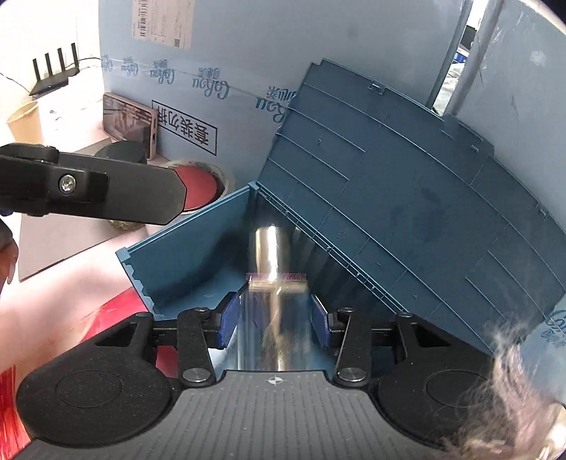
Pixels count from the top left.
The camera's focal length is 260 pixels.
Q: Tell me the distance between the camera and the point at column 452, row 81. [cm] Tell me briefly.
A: Estimated at 10.0 cm.
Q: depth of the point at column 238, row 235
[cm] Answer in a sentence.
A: The camera is 21.7 cm from the point at column 238, row 235.
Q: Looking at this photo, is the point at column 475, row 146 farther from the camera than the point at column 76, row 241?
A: No
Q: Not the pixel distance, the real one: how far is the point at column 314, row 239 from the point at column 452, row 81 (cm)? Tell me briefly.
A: Around 13.0 cm.
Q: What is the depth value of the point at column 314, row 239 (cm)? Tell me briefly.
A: Close to 16.7 cm.
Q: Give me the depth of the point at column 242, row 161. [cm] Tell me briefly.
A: Somewhere near 25.6 cm.
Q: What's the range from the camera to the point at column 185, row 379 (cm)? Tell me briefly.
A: Estimated at 5.5 cm.
